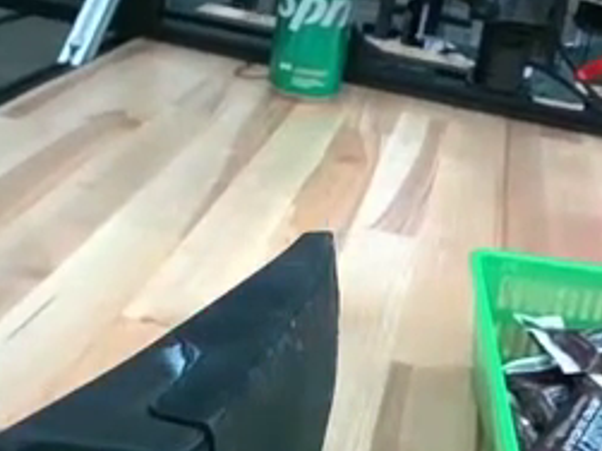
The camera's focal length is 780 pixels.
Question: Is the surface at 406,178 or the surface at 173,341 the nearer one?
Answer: surface at 173,341

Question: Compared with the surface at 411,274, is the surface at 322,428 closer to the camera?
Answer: Yes

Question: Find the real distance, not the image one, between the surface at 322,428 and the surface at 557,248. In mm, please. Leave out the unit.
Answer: 445

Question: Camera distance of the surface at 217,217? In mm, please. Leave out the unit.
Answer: 494

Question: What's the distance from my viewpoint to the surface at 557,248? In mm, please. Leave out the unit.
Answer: 509

